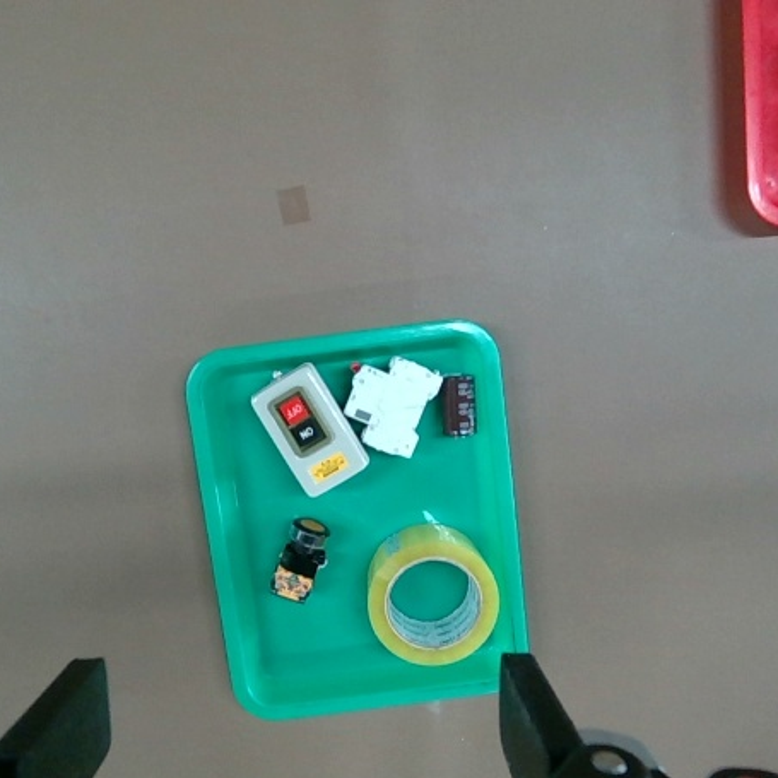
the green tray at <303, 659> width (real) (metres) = 0.262
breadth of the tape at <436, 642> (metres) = 0.108
